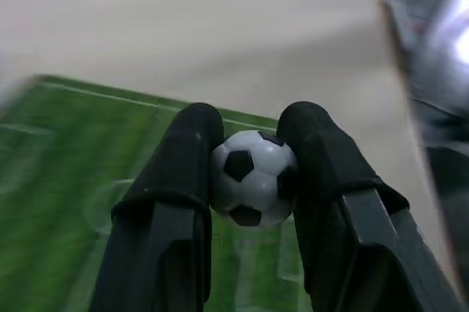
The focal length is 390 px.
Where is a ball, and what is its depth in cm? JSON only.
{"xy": [253, 163], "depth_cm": 8.0}
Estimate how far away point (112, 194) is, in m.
0.23
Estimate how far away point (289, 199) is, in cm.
8.0
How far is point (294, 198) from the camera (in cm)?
8.1
